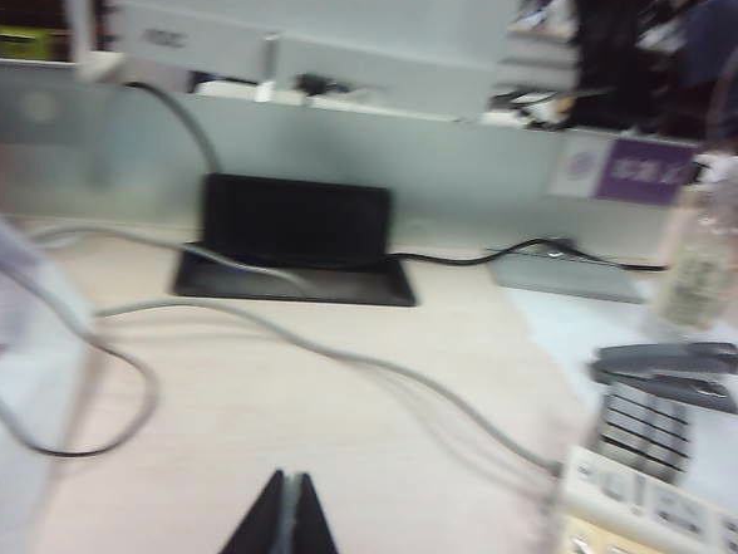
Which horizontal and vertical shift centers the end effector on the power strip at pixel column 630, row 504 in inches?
7.5 inches to the right; 9.5 inches down.
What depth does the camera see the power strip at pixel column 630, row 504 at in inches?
14.6 inches.
